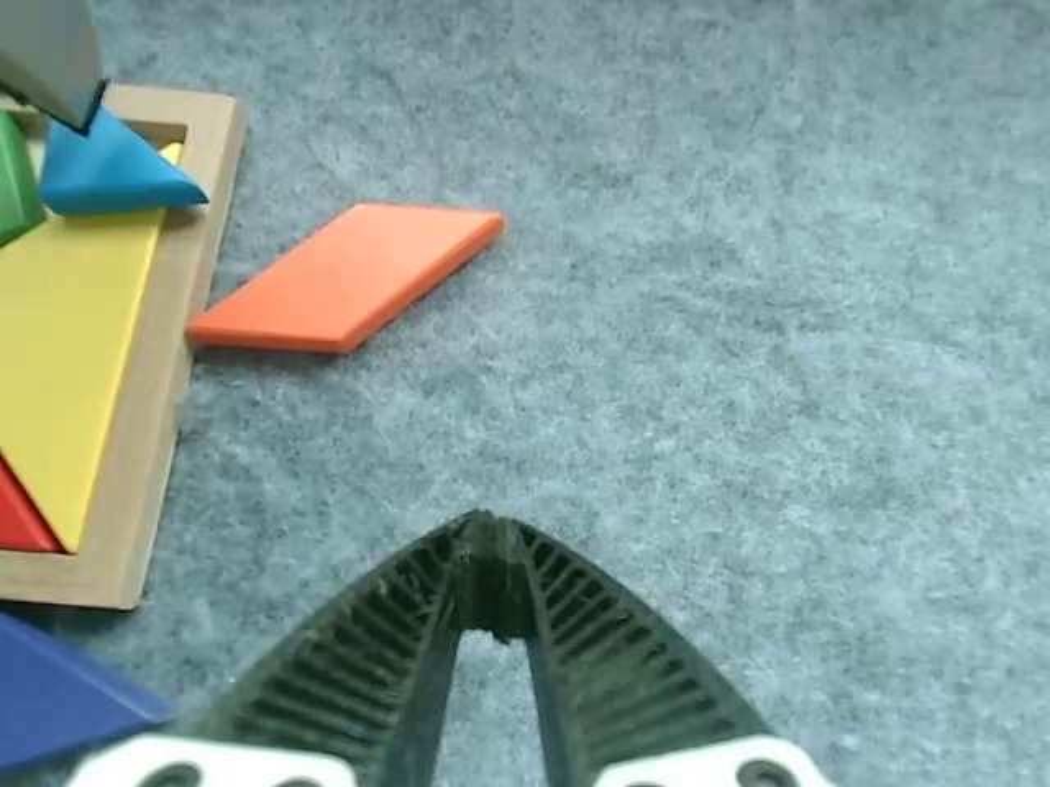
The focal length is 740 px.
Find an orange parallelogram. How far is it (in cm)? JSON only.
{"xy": [345, 276], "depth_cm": 16.8}
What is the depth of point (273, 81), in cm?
19.3
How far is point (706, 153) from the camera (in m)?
0.192
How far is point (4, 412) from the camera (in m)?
0.155
